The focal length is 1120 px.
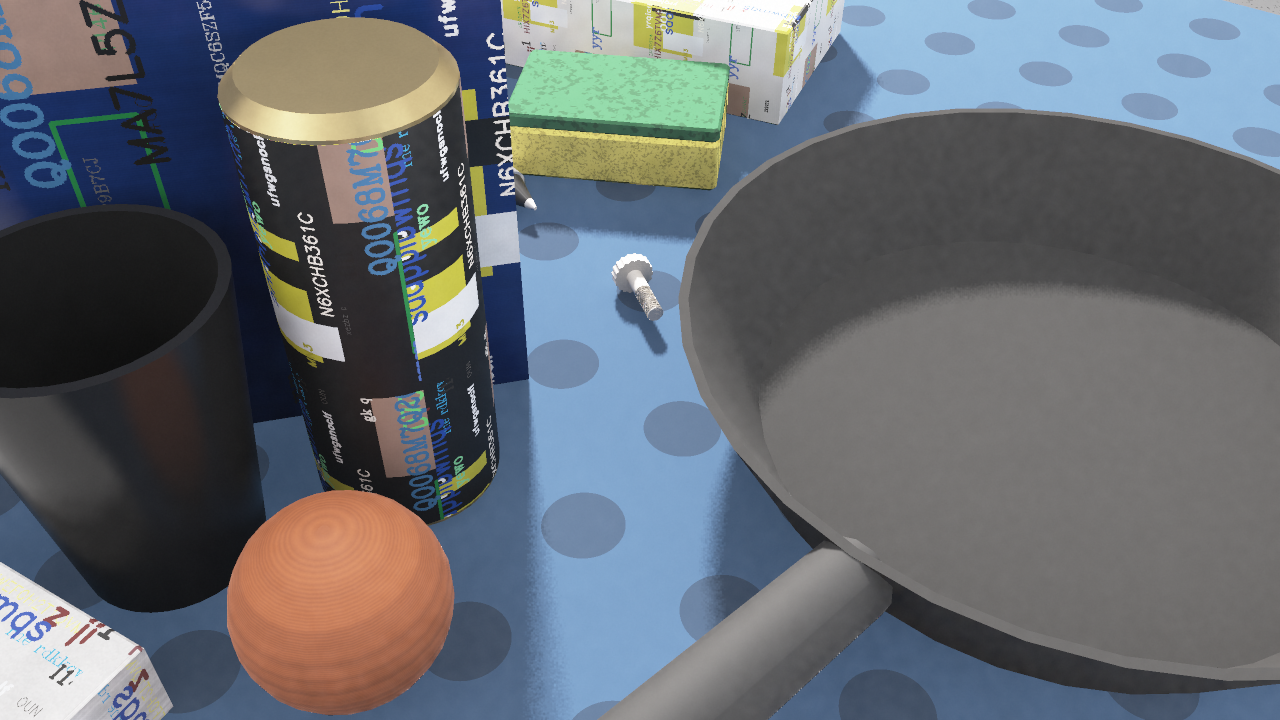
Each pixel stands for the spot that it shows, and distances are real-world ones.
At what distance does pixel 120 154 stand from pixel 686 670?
0.622 ft

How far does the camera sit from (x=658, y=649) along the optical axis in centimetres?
29.4

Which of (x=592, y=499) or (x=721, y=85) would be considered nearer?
(x=592, y=499)

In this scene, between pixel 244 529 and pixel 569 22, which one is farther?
pixel 569 22

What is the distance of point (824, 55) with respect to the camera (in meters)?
0.540

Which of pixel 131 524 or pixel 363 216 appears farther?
pixel 131 524

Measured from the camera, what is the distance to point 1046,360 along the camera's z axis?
37.3 cm

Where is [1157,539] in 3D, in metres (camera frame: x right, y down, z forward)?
(0.146, 0.051, 0.317)

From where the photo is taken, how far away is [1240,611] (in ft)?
0.983

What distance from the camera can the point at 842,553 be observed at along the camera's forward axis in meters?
0.261

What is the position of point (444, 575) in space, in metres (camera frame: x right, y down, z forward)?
(-0.047, 0.051, 0.268)

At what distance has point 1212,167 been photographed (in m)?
0.396

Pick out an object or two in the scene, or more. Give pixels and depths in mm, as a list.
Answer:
- cup [140, 428]: 250 mm
- sponge [619, 119]: 437 mm

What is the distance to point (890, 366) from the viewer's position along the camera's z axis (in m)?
0.370

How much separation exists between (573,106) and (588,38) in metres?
0.072

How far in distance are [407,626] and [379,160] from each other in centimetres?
10.4

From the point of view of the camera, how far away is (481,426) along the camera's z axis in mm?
312

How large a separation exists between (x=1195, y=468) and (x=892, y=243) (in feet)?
0.431
